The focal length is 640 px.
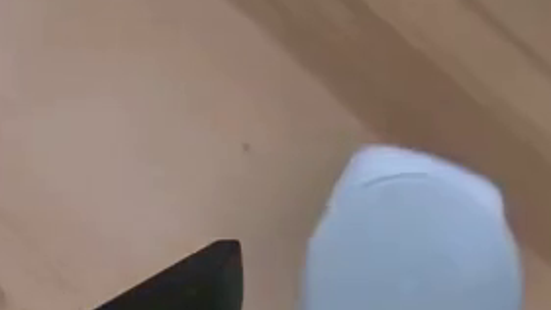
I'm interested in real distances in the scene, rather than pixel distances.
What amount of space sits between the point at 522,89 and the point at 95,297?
0.476 feet

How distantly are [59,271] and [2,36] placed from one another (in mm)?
75

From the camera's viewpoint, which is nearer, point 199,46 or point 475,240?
point 475,240

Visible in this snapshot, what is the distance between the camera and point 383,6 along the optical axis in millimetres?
195

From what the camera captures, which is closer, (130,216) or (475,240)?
(475,240)

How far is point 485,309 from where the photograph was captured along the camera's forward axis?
0.105 meters

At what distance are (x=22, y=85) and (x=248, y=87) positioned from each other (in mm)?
69

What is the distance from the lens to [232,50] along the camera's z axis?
0.200 m

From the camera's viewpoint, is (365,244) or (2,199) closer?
(365,244)

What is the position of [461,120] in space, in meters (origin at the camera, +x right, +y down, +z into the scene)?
(0.058, -0.011, 0.190)

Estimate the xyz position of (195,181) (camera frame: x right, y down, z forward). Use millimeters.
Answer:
(-23, 8, 198)

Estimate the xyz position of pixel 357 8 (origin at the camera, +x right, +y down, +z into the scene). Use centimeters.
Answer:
(2.6, -4.6, 19.6)

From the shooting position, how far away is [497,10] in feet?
0.628

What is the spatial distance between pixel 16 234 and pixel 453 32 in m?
0.147

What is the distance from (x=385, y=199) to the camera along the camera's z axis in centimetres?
10.9

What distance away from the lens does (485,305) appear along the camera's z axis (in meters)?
0.105

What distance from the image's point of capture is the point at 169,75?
0.660 ft

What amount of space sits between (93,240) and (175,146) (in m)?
0.038

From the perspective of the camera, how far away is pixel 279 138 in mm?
196

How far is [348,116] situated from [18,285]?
111 mm

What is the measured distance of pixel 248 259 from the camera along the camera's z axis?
195 millimetres
